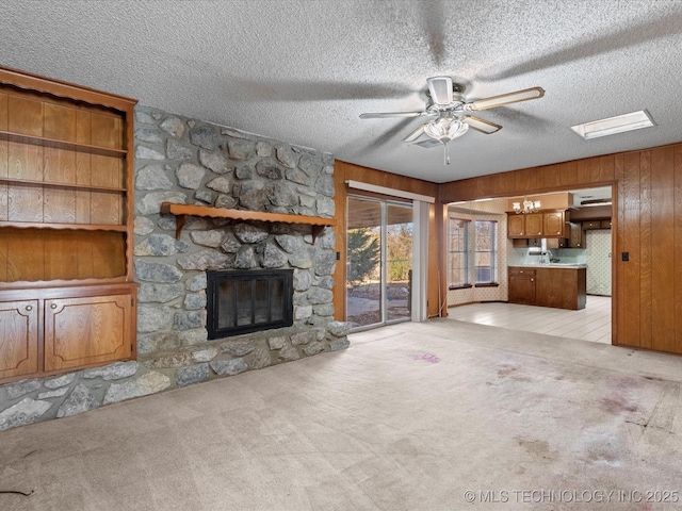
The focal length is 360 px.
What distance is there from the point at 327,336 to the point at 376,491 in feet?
8.36

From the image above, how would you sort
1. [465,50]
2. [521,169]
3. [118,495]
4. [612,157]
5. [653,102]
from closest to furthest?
[118,495]
[465,50]
[653,102]
[612,157]
[521,169]

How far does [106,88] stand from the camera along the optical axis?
9.03 ft

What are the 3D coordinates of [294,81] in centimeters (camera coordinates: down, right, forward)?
(-125, -33, 261)

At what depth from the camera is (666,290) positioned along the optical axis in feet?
13.5

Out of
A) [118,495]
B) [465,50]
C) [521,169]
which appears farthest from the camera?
[521,169]

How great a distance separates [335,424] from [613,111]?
11.2 ft

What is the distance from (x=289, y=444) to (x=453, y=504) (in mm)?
962

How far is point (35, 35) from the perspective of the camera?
2.07 metres

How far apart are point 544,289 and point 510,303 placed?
0.78 m

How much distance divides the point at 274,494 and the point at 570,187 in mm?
4995

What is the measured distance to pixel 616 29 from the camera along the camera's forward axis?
1.99 meters

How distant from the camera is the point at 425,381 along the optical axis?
324cm

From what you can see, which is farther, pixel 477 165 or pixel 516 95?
pixel 477 165

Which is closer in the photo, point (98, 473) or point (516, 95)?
point (98, 473)

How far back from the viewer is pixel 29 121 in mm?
2656

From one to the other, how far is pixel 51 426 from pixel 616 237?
5.83 meters

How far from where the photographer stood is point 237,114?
3240 mm

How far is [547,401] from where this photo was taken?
110 inches

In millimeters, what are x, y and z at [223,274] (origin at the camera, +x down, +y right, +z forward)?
(178, -1126, 3473)

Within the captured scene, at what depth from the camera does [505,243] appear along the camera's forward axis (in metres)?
8.50

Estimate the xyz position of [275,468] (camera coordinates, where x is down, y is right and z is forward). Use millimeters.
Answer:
(1132, -347, 1925)

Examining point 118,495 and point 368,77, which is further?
point 368,77
